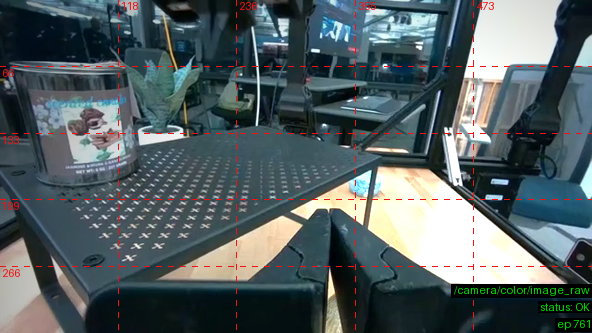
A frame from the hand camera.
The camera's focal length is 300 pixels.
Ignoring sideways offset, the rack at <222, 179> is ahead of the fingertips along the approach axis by 6.2 in.
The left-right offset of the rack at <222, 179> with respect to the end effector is 3.2 in to the left.
